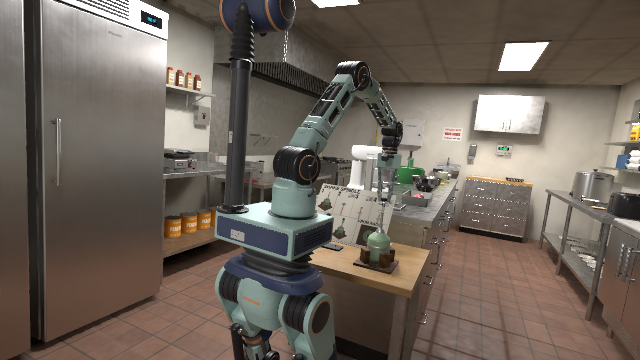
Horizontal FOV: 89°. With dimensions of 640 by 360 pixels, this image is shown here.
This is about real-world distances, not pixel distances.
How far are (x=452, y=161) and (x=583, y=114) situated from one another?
6.229ft

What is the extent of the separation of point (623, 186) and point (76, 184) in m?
5.608

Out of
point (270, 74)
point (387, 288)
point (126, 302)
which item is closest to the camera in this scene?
point (387, 288)

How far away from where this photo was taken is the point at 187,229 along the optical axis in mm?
3141

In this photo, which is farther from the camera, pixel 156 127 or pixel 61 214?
pixel 156 127

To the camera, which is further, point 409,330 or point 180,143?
point 180,143

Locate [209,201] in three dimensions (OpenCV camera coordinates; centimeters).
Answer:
(-132.5, 25.8, 393.4)

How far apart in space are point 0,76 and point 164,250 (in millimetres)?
1610

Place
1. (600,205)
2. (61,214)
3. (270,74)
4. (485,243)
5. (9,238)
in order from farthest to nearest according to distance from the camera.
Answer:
1. (485,243)
2. (270,74)
3. (600,205)
4. (61,214)
5. (9,238)

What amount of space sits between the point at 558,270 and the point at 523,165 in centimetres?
203.0

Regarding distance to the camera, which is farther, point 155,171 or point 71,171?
point 155,171

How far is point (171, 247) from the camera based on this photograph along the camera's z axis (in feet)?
9.069

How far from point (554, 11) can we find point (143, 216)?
3.378m

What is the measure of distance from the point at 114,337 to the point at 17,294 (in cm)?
55.5

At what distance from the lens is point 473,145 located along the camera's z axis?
5.370 metres

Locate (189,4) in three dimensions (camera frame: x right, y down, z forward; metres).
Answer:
(-1.222, -1.644, 3.072)

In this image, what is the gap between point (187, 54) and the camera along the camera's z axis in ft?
11.023

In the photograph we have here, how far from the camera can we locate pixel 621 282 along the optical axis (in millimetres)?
2179

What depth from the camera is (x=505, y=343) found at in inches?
88.49

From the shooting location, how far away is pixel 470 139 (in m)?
5.469

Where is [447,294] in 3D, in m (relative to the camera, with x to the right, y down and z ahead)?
(1.138, 1.022, 2.927)

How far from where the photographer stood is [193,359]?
1.815m

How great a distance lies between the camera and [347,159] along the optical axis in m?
6.422
